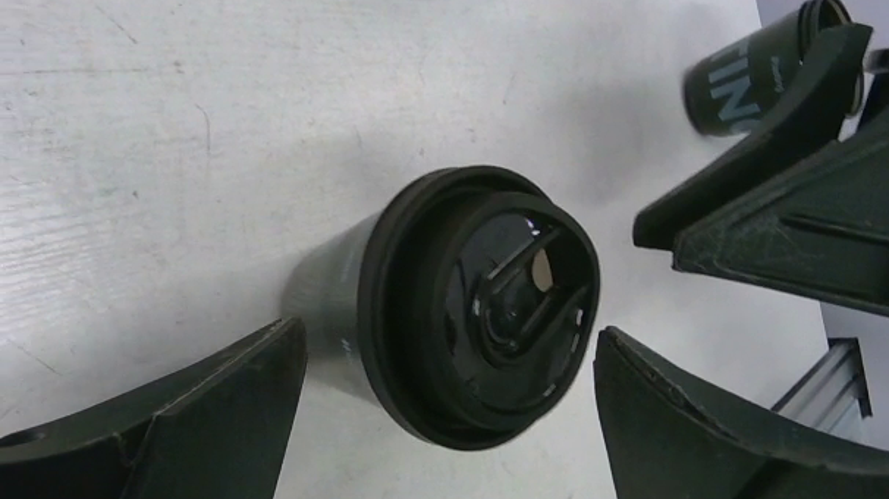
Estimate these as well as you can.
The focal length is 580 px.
Is the black lid near 493,273 beyond where the jaws end up after a 10 mm advance along their pointing direction? (Y/N) Y
Is the target, the black lid near 493,273, left or right of where the fingers are? right
